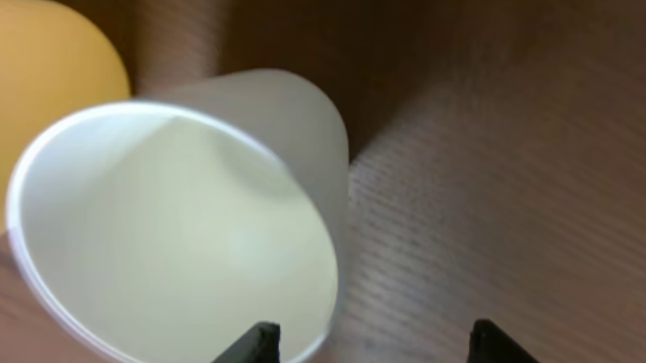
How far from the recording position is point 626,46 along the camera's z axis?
0.448ft

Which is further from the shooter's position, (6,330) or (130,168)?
(6,330)

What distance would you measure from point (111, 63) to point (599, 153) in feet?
0.601

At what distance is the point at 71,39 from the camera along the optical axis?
152 mm

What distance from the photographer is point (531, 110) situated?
0.151m

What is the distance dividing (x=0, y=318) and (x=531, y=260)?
28.0cm

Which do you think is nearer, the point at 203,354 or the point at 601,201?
the point at 203,354

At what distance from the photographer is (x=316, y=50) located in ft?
0.518

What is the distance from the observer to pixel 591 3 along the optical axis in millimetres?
134

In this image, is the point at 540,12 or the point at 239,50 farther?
the point at 239,50

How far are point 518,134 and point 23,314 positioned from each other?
268 mm

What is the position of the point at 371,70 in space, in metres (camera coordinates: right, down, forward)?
(0.018, -0.040, 0.157)

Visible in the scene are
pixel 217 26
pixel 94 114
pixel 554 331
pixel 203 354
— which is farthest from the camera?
pixel 554 331

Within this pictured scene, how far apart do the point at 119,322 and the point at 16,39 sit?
84mm

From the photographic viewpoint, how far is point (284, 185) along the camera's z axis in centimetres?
18.2

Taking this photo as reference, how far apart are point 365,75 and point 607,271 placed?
0.426 ft

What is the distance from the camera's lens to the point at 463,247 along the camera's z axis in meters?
0.180

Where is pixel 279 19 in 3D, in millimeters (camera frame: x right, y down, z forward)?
(-15, -57, 156)

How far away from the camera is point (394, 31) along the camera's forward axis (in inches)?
5.89

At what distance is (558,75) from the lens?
0.145m

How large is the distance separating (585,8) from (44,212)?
0.165 meters

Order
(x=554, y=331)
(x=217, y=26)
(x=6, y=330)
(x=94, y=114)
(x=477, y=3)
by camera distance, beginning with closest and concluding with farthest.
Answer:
(x=94, y=114)
(x=477, y=3)
(x=217, y=26)
(x=554, y=331)
(x=6, y=330)

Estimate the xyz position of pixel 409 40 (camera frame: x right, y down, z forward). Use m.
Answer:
(0.030, -0.049, 0.150)
